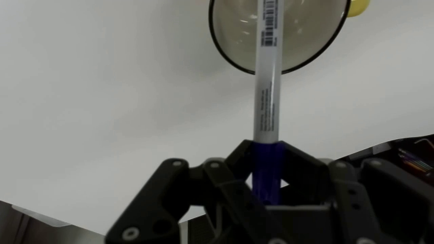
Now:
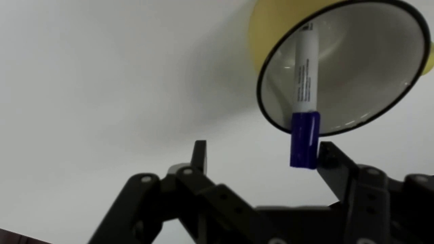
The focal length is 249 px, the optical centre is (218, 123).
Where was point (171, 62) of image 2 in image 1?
[144, 20]
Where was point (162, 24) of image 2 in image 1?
out of view
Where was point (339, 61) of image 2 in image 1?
[293, 11]
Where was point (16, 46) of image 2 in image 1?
[0, 4]
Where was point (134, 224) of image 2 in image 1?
on the gripper
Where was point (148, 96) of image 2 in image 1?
[126, 55]
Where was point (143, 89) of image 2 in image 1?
[121, 48]
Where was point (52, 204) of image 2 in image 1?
[44, 172]
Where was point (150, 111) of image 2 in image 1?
[129, 72]
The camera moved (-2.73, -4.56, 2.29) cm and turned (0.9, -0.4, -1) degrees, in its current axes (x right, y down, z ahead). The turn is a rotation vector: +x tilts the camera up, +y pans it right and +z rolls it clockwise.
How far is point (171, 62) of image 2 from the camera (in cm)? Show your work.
In image 1: (144, 20)
Lens distortion: small
Without the rotation = (144, 20) rotated by (-0.9, 0.4, 1) degrees = (148, 24)
Shift in y = 24 - 62 = -38 px
Pixels from centre = 24 - 123 = -99 px
Depth = (focal length × move down - pixels from centre × move ahead) / shift = (249 × (-4.56) - (-99) × 2.29) / (-38) = (-1135.44 - (-226.71)) / (-38) = -908.73 / (-38) = 23.9 cm
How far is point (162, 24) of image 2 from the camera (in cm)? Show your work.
In image 1: out of view, so can't triangulate
Depth ≈ 20.9 cm
